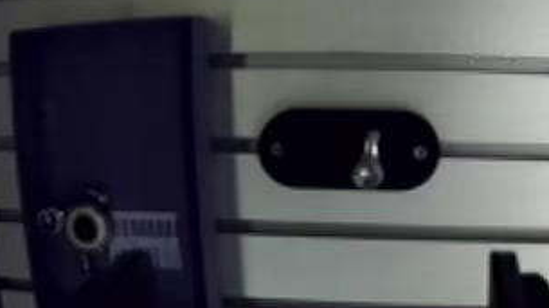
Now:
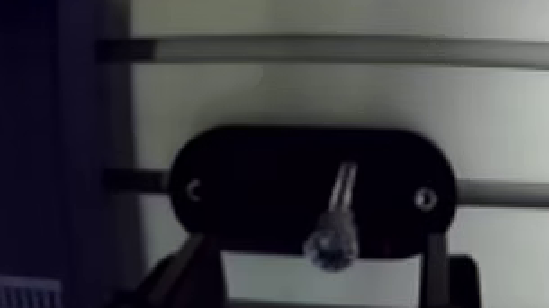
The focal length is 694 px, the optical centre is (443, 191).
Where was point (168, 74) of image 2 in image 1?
[255, 76]
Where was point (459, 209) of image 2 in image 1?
[442, 160]
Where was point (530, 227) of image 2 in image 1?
[486, 171]
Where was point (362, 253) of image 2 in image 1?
[382, 185]
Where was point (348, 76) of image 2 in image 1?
[373, 78]
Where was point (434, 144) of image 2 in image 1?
[425, 120]
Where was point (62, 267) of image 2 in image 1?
[177, 204]
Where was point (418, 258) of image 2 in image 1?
[415, 190]
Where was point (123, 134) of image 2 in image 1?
[225, 114]
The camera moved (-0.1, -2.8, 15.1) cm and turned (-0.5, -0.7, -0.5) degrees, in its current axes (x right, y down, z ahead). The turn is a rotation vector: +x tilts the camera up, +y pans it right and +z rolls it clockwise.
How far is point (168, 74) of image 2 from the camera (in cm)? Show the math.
Match in image 1: (255, 76)
Lens distortion: too large to triangulate
Depth ≈ 23.9 cm
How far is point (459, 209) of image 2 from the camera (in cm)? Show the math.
Match in image 1: (442, 160)
Lens distortion: small
Without the rotation = (442, 160) rotated by (0.5, 0.7, 0.5) degrees = (451, 154)
Shift in y = 154 - 209 = -55 px
Pixels from centre = 154 - 191 = -37 px
Depth = (focal length * move down - pixels from centre * move ahead) / shift = (694 * (-2.8) - (-37) * 15.1) / (-55) = (-1943.2 - (-558.7)) / (-55) = -1384.5 / (-55) = 25.2 cm
